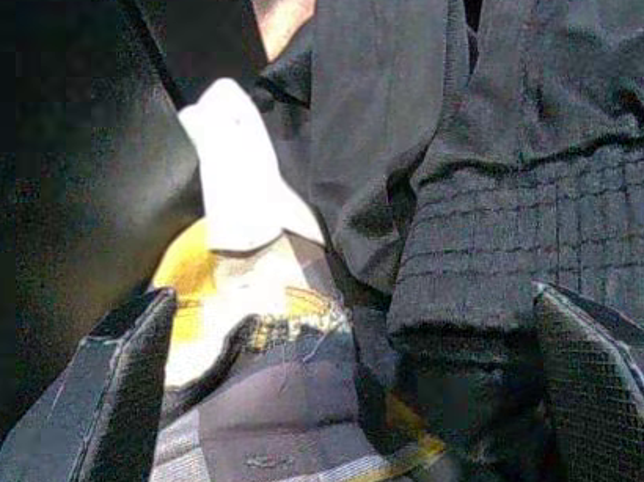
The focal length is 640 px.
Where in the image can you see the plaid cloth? column 267, row 418
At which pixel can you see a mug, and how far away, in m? I'd need a view that shows the mug, and this one doesn't.
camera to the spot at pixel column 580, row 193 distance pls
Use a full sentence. In camera coordinates, the spot at pixel column 580, row 193 has a depth of 0.142 meters.
